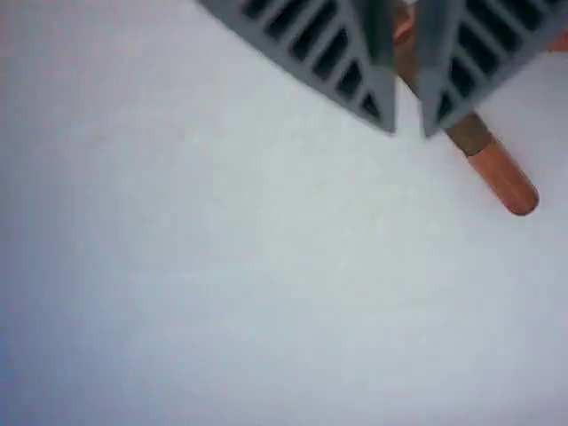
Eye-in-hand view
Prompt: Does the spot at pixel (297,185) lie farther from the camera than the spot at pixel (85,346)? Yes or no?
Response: yes

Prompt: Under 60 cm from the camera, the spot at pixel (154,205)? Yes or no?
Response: yes

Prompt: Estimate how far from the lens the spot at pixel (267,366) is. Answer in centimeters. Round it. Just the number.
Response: 20

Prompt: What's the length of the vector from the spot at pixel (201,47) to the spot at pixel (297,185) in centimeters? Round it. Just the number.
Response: 14

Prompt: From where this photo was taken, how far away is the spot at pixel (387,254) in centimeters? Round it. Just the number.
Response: 23

